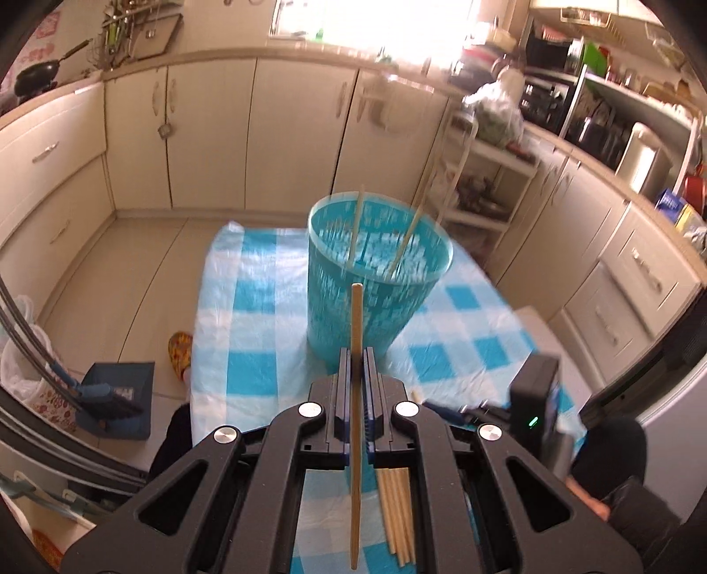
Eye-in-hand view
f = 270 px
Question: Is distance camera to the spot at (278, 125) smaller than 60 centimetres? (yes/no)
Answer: no

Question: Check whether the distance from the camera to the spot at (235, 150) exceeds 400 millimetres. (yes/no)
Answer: yes

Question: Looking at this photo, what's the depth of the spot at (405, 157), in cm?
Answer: Close to 100 centimetres.

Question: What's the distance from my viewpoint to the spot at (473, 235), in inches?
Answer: Close to 43 inches.

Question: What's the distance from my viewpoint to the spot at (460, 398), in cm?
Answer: About 30 centimetres.

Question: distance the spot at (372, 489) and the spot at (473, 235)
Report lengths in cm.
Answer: Estimated: 111 centimetres.

